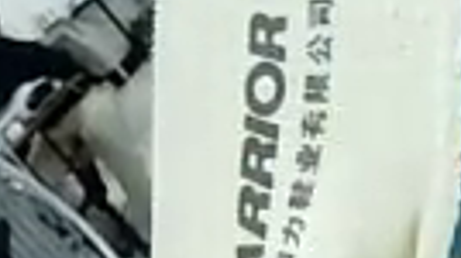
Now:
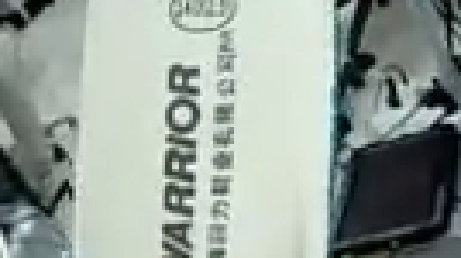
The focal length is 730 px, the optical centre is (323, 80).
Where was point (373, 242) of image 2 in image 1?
out of view
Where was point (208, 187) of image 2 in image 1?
moved
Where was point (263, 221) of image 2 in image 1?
moved
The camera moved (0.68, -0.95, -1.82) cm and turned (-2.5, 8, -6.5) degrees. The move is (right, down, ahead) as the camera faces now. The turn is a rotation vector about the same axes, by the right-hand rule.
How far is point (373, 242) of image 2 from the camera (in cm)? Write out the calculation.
Same point in image 1: out of view, so can't triangulate
Estimated depth ≈ 106.4 cm
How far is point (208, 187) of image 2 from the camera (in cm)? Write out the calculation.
Same point in image 1: it moved, so can't triangulate
Estimated depth ≈ 16.9 cm
